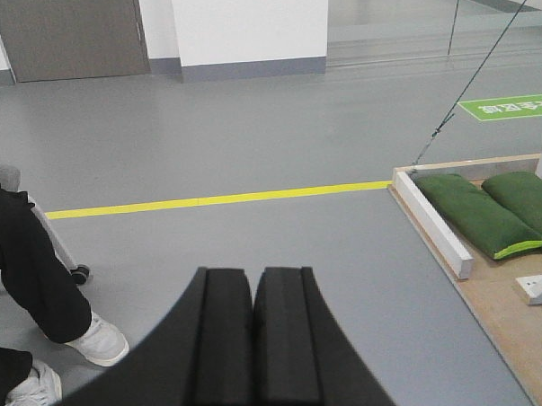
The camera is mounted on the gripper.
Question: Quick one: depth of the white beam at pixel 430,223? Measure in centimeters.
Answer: Depth: 147 cm.

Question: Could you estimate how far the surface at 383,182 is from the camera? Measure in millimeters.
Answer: I'd estimate 1815 mm.

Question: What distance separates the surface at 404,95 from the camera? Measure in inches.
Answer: Around 101 in.

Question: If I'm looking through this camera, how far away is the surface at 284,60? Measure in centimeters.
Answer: The camera is 290 cm from the surface at 284,60.

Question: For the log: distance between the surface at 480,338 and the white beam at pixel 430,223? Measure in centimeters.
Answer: Around 40 cm.

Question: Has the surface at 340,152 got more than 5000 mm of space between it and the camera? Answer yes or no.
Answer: No

